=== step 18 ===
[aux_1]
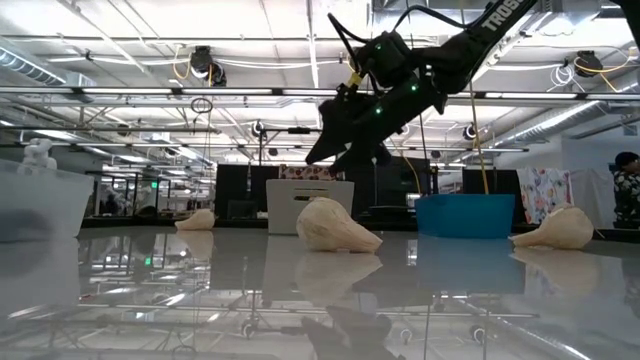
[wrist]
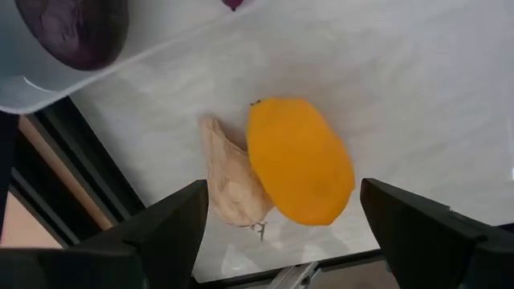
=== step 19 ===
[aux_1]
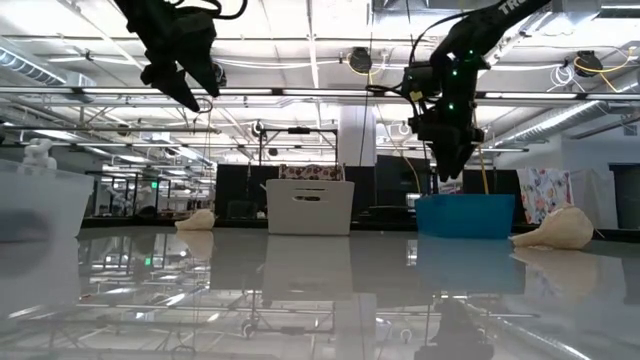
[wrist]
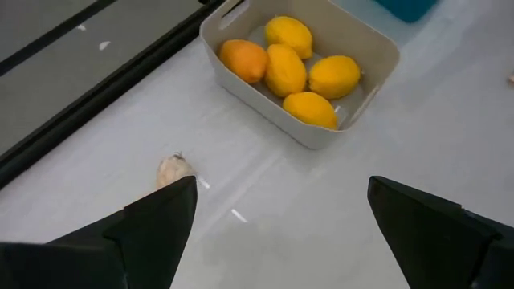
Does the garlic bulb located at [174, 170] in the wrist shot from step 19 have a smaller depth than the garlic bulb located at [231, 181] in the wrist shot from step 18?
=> no
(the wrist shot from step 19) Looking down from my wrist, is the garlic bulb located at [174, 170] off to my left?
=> yes
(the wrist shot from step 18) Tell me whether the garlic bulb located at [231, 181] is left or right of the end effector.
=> left
